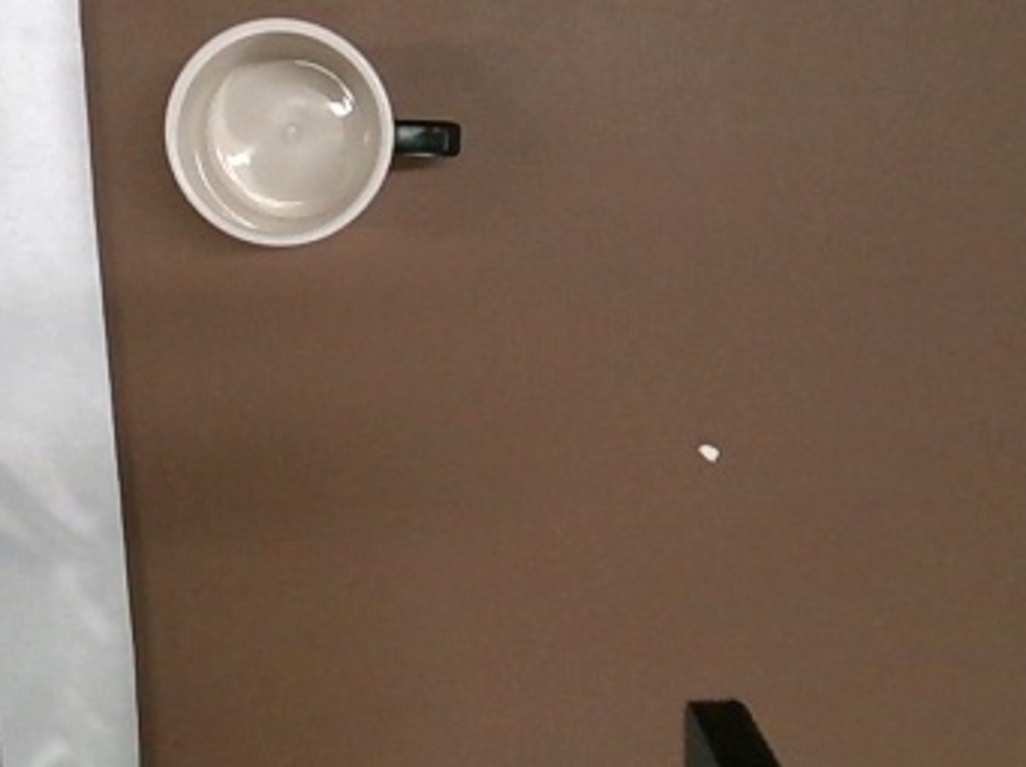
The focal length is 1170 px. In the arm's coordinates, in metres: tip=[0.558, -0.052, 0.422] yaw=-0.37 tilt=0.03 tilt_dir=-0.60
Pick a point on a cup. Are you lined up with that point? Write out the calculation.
Cup: pixel (284, 130)
Going straight down, the gripper lands at: (371, 310)
Gap right in the picture ≈ -0.040 m
Gap up in the picture ≈ 0.090 m
Picture right, in the arm's axes = (cos(yaw), sin(yaw)) = (cos(-0.37), sin(-0.37)) = (0.932, -0.362)
Picture up, in the arm's axes = (-sin(yaw), cos(yaw)) = (0.362, 0.932)
Move = gap right × picture right + gap up × picture up = -0.040 × (0.932, -0.362) + 0.090 × (0.362, 0.932) = (-0.005, 0.098) m
Goal = tip + move = (0.558, -0.052) + (-0.005, 0.098) = (0.553, 0.046) m
Distance to move = √((-0.005)² + 0.098²) = 0.098 m
Lined up (within 0.02 m)? 0.098 ≥ 0.02, so no
